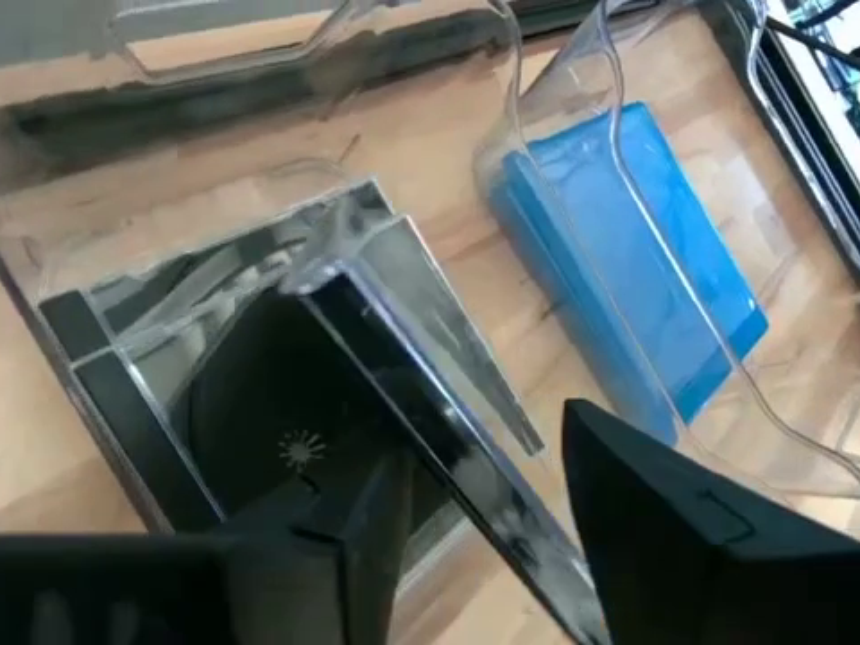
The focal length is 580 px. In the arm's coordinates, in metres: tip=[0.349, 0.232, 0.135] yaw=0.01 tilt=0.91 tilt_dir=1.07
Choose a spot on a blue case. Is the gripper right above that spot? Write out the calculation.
Blue case: at (592, 253)
Going straight down, the gripper lands at: (272, 504)
Error right in the picture ≈ 0.160 m
Error up in the picture ≈ 0.147 m
Picture right, in the arm's axes = (cos(yaw), sin(yaw)) = (cos(0.01), sin(0.01)) = (1.000, 0.010)
Picture up, in the arm's axes = (-sin(yaw), cos(yaw)) = (-0.010, 1.000)
Move = error right × picture right + error up × picture up = 0.160 × (1.000, 0.010) + 0.147 × (-0.010, 1.000) = (0.159, 0.149) m
Target = tip + move = (0.349, 0.232) + (0.159, 0.149) = (0.508, 0.381) m
Length of the move = √(0.159² + 0.149²) = 0.218 m
Lined up (within 0.02 m)? 0.218 ≥ 0.02, so no
